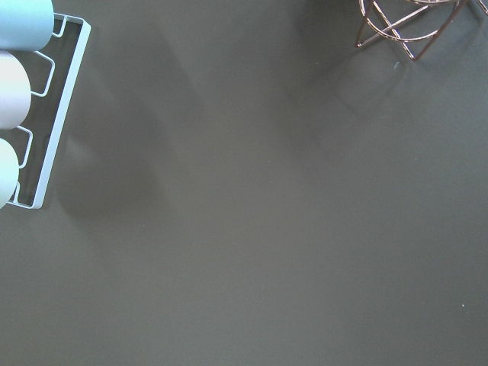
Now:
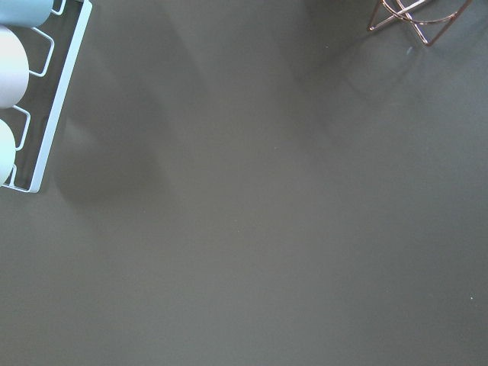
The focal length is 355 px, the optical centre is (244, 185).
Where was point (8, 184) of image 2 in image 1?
[12, 201]
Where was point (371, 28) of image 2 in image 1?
[359, 45]
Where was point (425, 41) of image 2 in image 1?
[412, 56]
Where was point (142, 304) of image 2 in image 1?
[143, 316]
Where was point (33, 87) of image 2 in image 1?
[35, 107]
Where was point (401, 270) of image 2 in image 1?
[393, 278]
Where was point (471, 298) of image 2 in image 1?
[462, 305]
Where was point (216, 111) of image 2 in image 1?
[211, 127]
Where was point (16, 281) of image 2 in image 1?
[20, 295]
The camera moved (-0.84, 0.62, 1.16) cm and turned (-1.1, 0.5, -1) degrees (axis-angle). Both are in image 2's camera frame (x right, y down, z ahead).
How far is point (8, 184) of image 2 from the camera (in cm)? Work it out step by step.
Same point in image 1: (12, 201)
Lens distortion: small
Corrected for the turn = (12, 201) rotated by (1.1, -0.5, 1) degrees = (8, 190)
Disparity in y = 190 - 184 = 6 px, too small to triangulate
Depth by eye ≈ 39.3 cm
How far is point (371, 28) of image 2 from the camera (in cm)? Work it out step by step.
Same point in image 1: (359, 45)
Lens distortion: small
Corrected for the turn = (359, 45) rotated by (1.1, -0.5, 1) degrees = (359, 39)
Disparity in x = 359 - 371 = -12 px
Pixels from centre = 359 - 244 = 115 px
Depth = (focal length · move right - pixels from centre · move ahead) / disparity = (355 · (-0.84) - 115 · 1.16) / (-12) = (-298.2 - 133.4) / (-12) = -431.6 / (-12) = 36.0 cm
